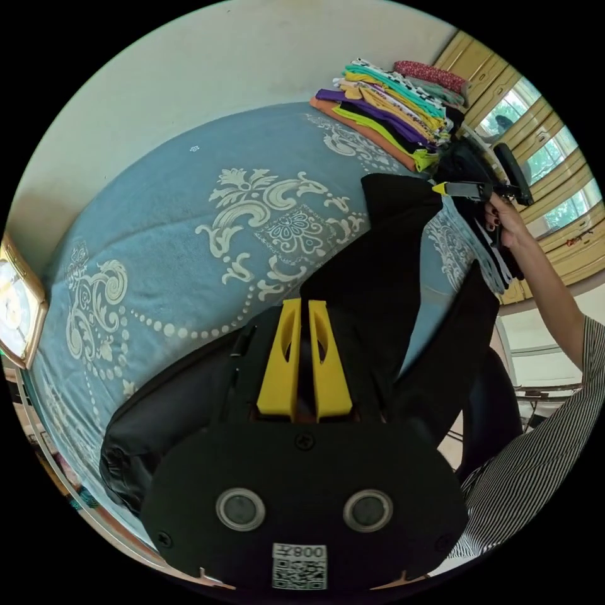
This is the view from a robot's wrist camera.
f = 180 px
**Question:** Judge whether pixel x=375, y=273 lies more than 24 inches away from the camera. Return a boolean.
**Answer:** False

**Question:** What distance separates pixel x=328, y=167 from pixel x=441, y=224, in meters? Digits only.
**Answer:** 0.465

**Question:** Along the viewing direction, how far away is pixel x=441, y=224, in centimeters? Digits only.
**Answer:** 51.0

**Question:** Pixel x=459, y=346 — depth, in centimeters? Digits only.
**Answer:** 41.7

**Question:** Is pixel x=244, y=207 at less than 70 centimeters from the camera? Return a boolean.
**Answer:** True

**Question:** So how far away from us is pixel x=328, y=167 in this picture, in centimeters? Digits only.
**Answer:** 45.8

